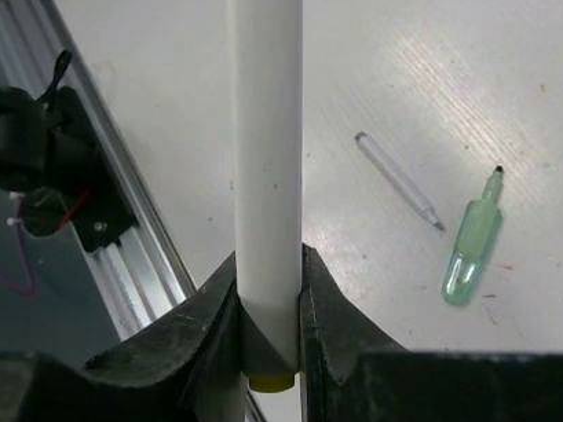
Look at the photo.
<question>In normalised coordinates running from -1 at the left edge to +1 at the right edge, is the green pen near (481, 223)'s horizontal coordinate positive or negative?</question>
<answer>Positive.</answer>
<question>Sorting the green pen near (481, 223) and the white pen near (376, 154) by pixel x in descending order, which comes first, the green pen near (481, 223) or the white pen near (376, 154)?</question>
<answer>The green pen.</answer>
